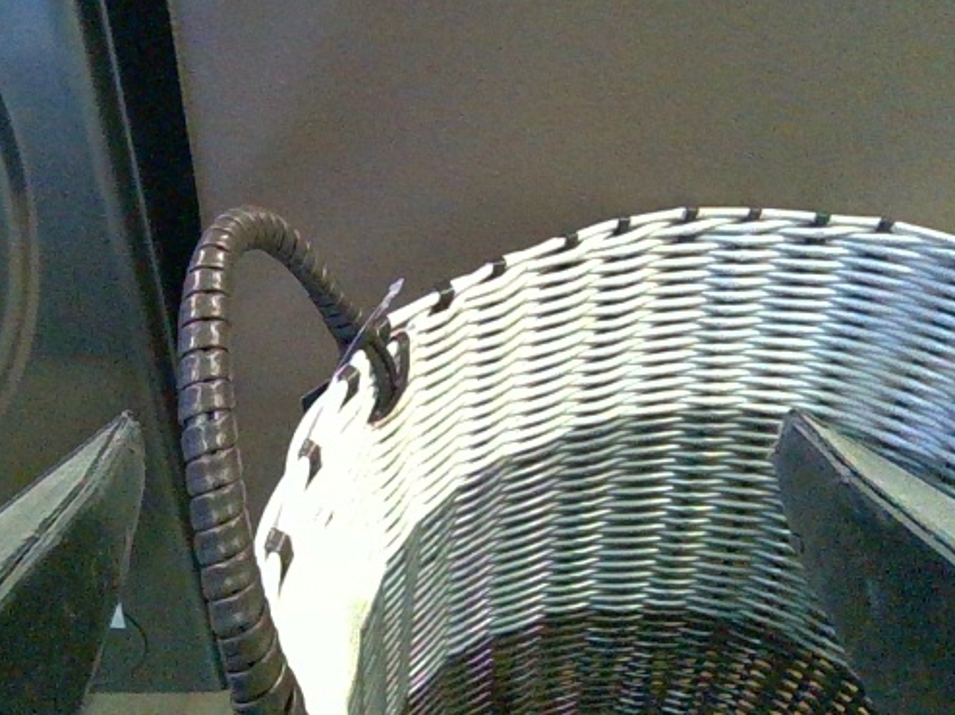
gap fingertips the woven basket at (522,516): 33.4 cm
TCP delta to the dark handle: 3.2 cm to the left, then 7.5 cm down, then 1.4 cm forward
